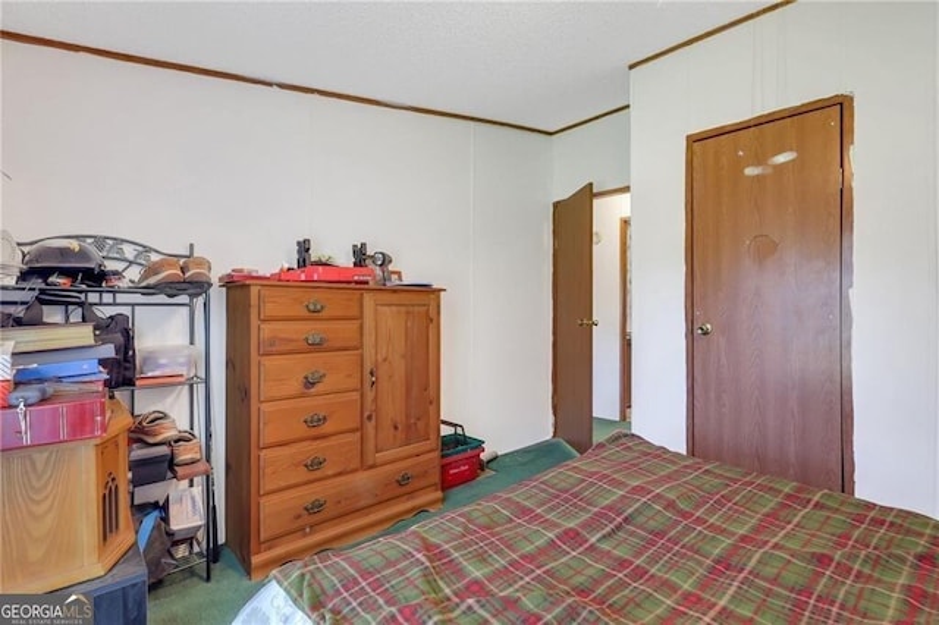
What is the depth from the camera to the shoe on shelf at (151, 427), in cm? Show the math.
Edges: (130, 431), (179, 431)
True size across the line of sight ≈ 20.8 cm
Size in the image = 179 - 130 = 49 px
Focal length ≈ 480 px
Depth = focal length * true size / size in the image = 480 * 20.8 / 49 = 203.8 cm
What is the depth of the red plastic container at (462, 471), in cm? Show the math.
Edges: (440, 475), (483, 463)
True size across the line of sight ≈ 27.7 cm
Size in the image = sqrt((483 - 440)^2 + (475 - 463)^2) = 45 px
Depth = focal length * true size / size in the image = 480 * 27.7 / 45 = 295.5 cm
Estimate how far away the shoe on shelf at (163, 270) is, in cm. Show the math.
Edges: (137, 281), (183, 274)
True size across the line of sight ≈ 19.0 cm
Size in the image = sqrt((183 - 137)^2 + (281 - 274)^2) = 47 px
Depth = focal length * true size / size in the image = 480 * 19.0 / 47 = 194.0 cm
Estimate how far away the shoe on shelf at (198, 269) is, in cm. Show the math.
Edges: (181, 269), (211, 269)
True size across the line of sight ≈ 12.7 cm
Size in the image = 211 - 181 = 30 px
Depth = focal length * true size / size in the image = 480 * 12.7 / 30 = 203.2 cm
